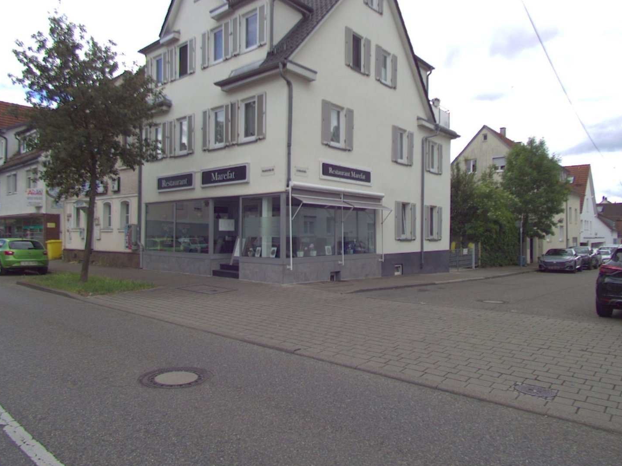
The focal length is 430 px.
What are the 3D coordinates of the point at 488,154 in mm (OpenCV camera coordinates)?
(15426, -6648, 37650)

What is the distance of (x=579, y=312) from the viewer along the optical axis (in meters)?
8.76

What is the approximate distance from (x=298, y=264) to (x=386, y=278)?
4.45 meters

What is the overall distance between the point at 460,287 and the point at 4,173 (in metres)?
31.3

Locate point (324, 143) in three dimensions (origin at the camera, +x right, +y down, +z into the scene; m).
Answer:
(0.41, -2.75, 13.61)

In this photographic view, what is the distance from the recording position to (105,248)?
1974 centimetres

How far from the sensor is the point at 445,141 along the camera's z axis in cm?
2078

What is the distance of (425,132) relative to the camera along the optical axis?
19.1 m

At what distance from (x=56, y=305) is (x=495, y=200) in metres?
22.3

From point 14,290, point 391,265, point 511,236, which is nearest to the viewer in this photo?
point 14,290

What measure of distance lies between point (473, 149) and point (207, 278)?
31.3 meters

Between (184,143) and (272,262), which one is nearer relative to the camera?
(272,262)

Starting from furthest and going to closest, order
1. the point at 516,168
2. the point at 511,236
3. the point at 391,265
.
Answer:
the point at 516,168
the point at 511,236
the point at 391,265

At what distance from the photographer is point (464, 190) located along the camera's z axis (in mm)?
24990

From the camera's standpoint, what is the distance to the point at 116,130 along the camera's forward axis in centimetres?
1280

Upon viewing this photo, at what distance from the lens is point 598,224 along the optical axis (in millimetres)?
66733

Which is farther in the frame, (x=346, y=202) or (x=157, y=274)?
(x=157, y=274)

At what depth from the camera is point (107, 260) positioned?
62.9 feet

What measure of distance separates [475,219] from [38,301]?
21.7 metres

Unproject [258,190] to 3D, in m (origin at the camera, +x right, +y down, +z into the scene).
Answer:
(-1.58, -1.24, 13.11)

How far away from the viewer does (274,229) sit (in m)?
13.1

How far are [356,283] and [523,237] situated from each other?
21128 mm

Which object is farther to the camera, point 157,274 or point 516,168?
point 516,168
